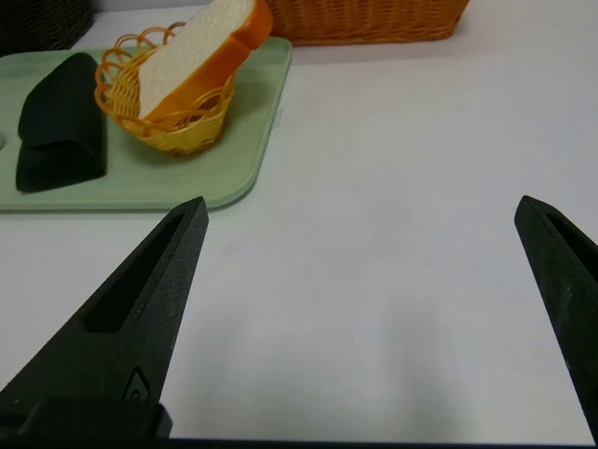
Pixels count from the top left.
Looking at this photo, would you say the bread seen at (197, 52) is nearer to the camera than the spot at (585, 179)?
No
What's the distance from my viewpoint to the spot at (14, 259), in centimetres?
Approximately 30.0 centimetres.
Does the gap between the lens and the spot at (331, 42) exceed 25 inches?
No
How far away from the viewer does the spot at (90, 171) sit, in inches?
I'd estimate 13.4 inches.
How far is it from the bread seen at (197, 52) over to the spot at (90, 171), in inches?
Close to 5.1 inches.
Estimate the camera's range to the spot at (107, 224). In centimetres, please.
31.1 centimetres or so.
